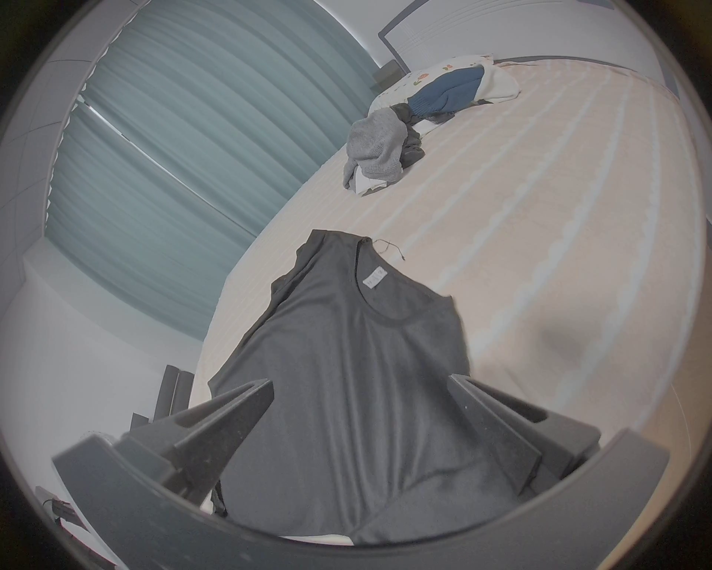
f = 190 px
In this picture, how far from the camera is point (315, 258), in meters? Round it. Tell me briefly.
Its depth is about 0.40 m.

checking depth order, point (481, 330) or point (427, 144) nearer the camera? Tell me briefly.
Point (481, 330), it seems.

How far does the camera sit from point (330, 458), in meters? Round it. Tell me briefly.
About 0.16 m.

